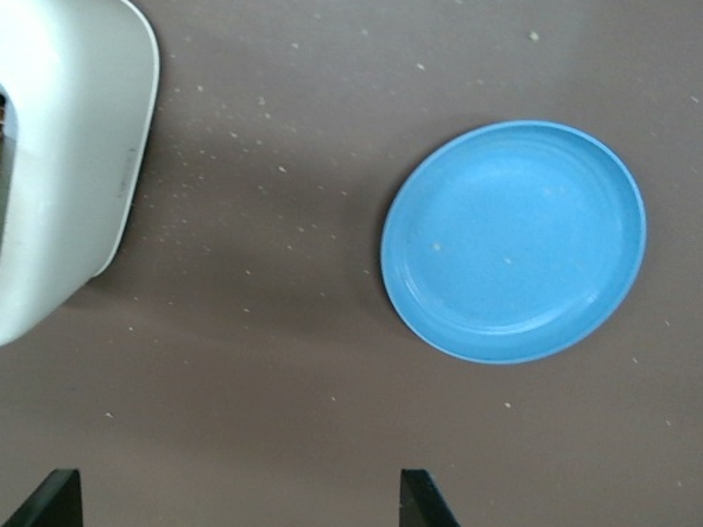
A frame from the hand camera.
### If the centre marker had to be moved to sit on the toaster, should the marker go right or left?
left

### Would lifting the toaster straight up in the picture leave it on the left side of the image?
yes

